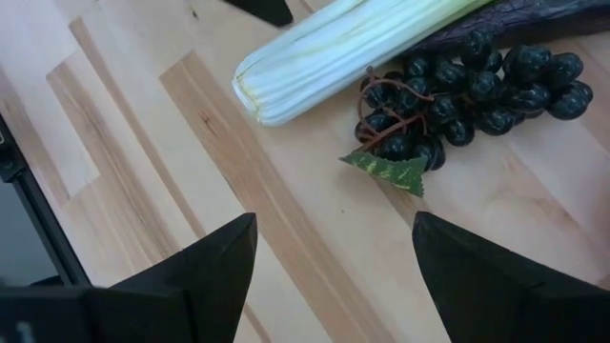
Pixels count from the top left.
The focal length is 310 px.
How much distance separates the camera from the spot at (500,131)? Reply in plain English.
Relative to the camera, the spot at (500,131) sits at a depth of 0.174 metres.
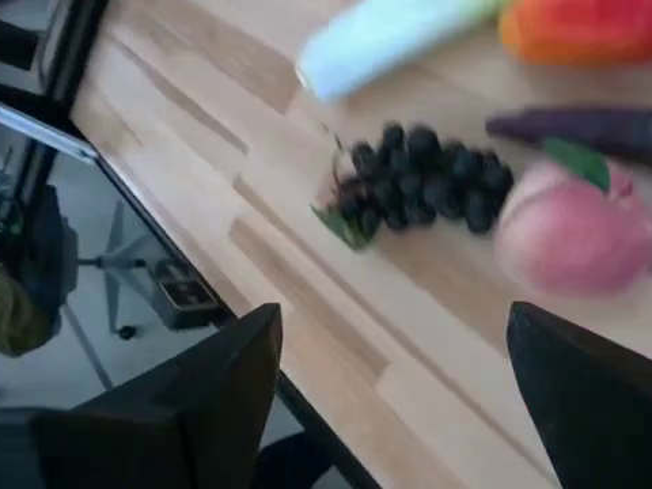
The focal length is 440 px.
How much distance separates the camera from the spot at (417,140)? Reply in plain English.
Relative to the camera, the spot at (417,140) sits at a depth of 0.276 metres.
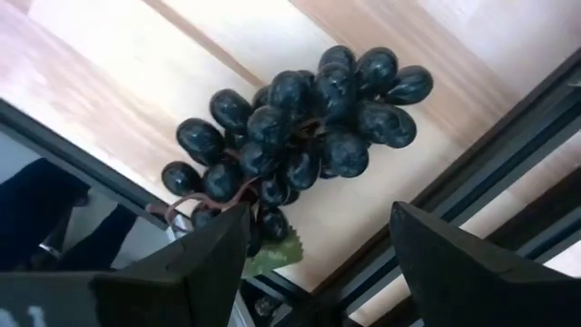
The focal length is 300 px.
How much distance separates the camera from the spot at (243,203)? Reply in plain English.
Relative to the camera, the spot at (243,203) sits at a depth of 0.106 metres.
